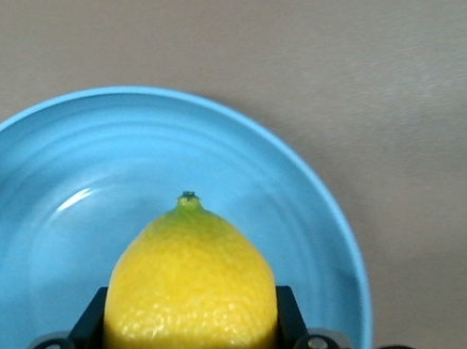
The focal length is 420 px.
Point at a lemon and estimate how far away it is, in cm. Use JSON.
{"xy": [190, 310], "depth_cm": 11.6}
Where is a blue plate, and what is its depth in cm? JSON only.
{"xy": [24, 229], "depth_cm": 18.6}
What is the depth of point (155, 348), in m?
0.11
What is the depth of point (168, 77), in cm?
19.2
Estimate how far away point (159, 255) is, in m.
0.13
